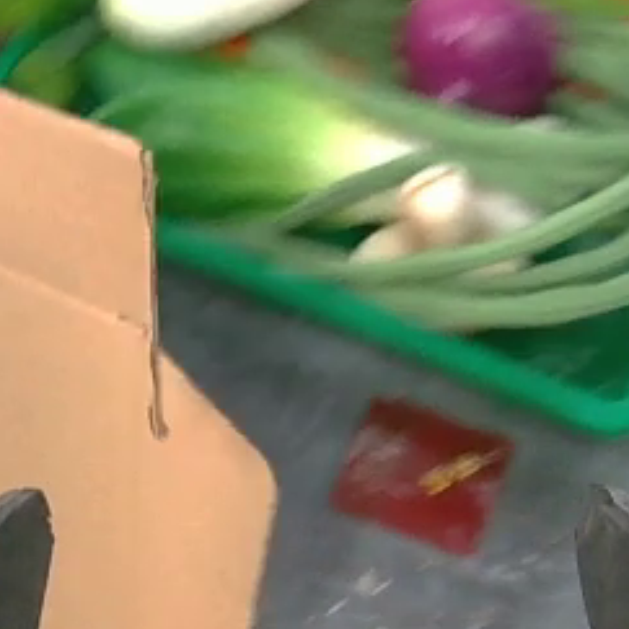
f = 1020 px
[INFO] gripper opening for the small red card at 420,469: 7.0 centimeters
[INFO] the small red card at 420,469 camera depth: 46.5 centimeters
